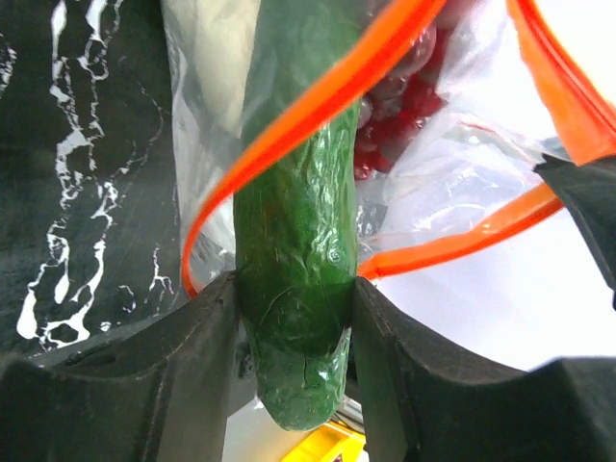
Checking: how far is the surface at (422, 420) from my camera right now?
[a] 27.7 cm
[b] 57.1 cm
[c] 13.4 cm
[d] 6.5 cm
d
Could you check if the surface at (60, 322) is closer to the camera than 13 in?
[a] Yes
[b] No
a
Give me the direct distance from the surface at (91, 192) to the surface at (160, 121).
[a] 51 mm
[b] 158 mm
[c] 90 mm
a
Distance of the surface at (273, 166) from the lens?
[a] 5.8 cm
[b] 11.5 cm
b
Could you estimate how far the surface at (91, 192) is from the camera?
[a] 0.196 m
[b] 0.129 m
a
